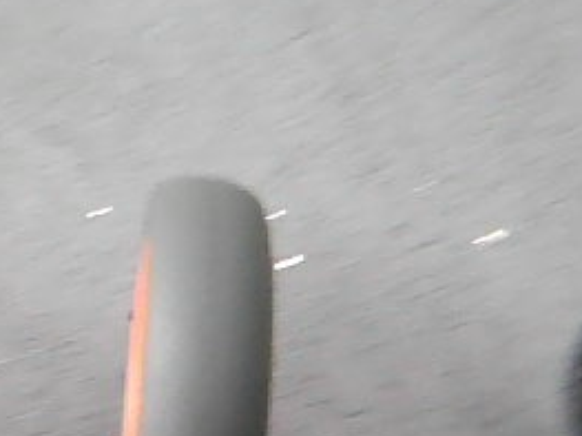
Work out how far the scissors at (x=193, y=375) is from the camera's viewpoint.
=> roughly 8.1 cm
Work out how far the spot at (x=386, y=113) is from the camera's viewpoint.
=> roughly 53.5 cm
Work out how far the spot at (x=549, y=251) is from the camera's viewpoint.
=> roughly 44.1 cm
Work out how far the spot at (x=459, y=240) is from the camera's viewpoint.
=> roughly 46.3 cm
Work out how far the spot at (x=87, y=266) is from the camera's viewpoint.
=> roughly 55.0 cm
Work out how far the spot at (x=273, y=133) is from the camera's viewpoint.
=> roughly 56.0 cm
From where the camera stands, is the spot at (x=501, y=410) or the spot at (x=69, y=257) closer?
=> the spot at (x=501, y=410)
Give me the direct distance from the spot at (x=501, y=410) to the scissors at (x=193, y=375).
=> roughly 33.6 cm
